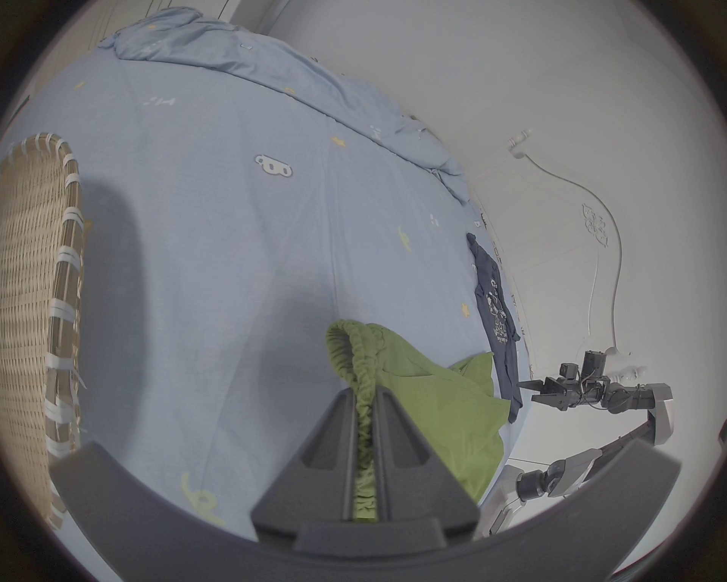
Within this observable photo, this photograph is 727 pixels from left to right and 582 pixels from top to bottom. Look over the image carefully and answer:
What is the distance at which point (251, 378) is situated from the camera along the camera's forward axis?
5.20 inches

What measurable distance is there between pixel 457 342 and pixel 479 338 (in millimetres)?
126

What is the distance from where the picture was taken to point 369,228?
0.29 meters

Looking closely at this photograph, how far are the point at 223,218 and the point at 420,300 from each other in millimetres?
284

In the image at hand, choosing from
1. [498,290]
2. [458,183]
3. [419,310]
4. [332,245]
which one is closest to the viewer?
[332,245]

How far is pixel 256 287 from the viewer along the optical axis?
159mm

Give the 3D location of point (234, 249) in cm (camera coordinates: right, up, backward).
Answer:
(-11.8, 3.7, -15.5)

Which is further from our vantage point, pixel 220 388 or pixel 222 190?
pixel 222 190

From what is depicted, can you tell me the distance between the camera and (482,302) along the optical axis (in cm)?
51.4

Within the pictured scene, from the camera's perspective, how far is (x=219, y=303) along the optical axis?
0.441 ft

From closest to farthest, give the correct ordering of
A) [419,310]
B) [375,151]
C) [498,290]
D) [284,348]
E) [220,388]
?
[220,388]
[284,348]
[419,310]
[375,151]
[498,290]

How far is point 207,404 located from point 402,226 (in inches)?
14.62

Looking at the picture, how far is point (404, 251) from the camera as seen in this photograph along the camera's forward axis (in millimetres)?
330

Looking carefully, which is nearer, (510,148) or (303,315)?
(303,315)

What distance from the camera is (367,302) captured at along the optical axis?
0.776 ft

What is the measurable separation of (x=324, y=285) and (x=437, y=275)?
0.835ft

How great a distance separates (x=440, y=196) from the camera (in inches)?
24.20

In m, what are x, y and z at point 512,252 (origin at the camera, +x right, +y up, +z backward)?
(0.779, 0.200, -0.879)

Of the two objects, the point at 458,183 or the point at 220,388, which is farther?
the point at 458,183

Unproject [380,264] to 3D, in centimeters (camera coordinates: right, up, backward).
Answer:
(2.2, 3.8, -27.6)

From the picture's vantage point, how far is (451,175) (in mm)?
726

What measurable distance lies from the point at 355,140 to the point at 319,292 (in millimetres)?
395

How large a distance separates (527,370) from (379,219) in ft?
3.03
